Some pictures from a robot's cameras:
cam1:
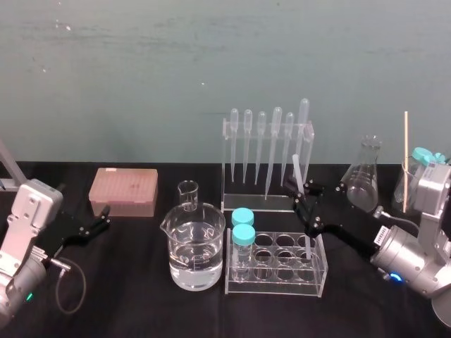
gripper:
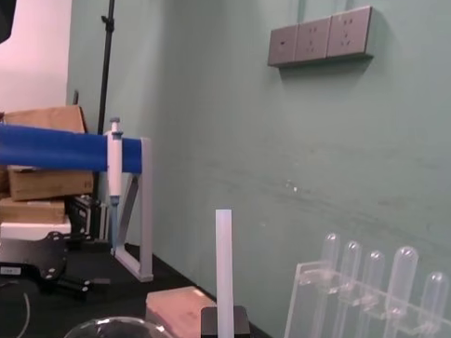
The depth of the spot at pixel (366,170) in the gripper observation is 0.8 m.
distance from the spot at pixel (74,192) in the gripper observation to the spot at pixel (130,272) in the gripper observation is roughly 1.3 m
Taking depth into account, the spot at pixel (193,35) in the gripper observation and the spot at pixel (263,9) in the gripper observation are 0.3 m apart.
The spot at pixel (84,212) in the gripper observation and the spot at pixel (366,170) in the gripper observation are 1.4 m apart.
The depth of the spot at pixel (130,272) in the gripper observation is 0.7 m.
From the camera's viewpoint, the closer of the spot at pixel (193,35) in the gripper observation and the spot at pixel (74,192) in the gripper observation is the spot at pixel (193,35) in the gripper observation.
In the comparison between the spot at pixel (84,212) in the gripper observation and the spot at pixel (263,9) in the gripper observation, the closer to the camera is the spot at pixel (263,9) in the gripper observation.
